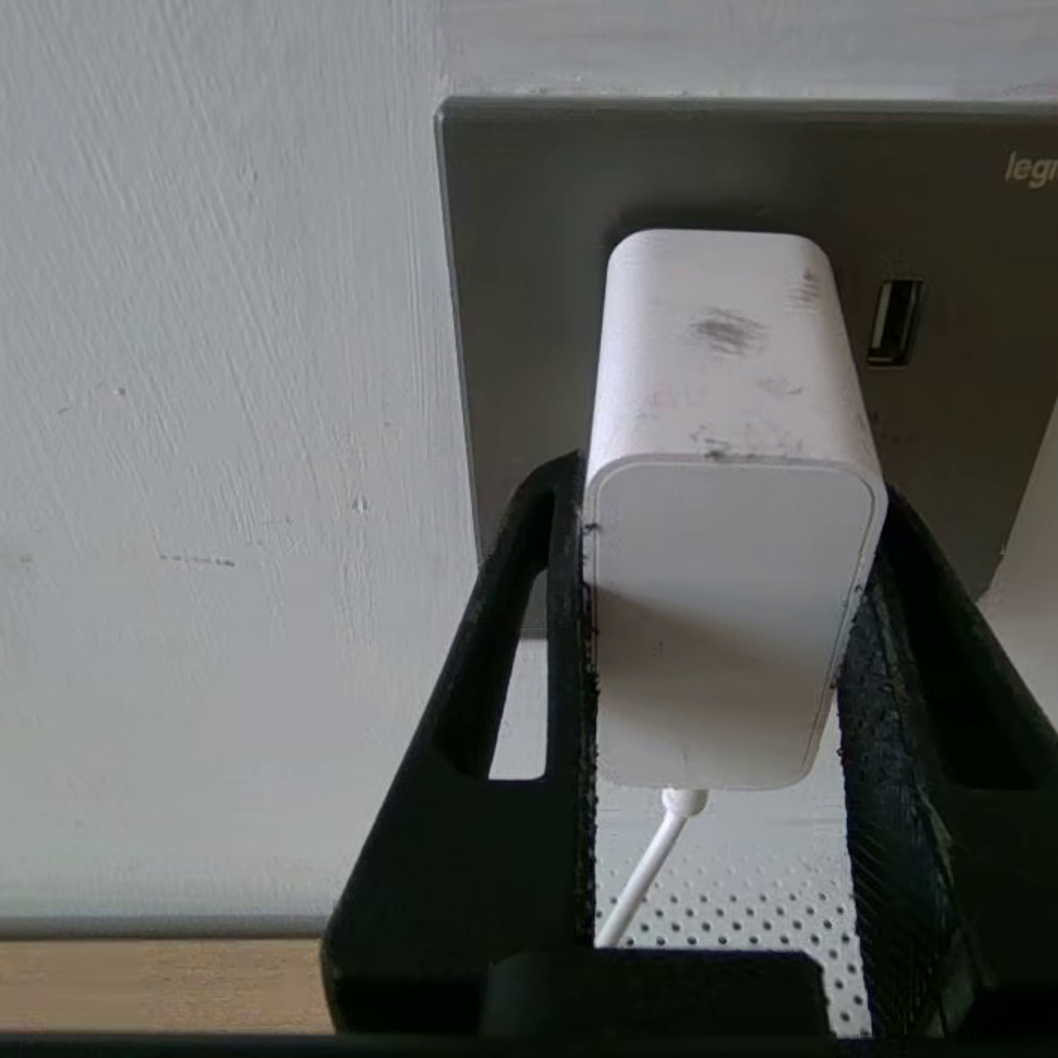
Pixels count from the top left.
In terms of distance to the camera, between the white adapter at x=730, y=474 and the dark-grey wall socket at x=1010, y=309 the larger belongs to the dark-grey wall socket.
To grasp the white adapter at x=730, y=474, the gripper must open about 2.9 centimetres.
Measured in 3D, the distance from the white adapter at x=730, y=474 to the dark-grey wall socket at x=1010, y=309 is 6.3 centimetres.
